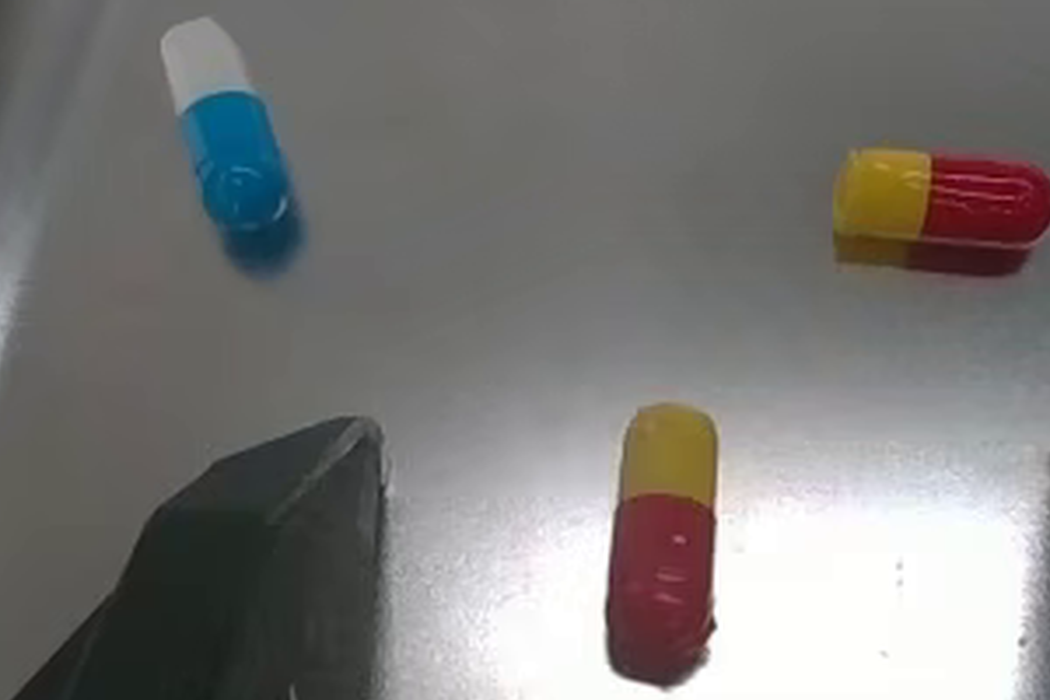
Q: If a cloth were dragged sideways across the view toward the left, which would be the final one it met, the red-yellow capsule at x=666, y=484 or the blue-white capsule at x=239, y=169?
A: the blue-white capsule
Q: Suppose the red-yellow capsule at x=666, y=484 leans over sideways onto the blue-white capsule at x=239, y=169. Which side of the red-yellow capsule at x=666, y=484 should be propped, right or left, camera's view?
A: left
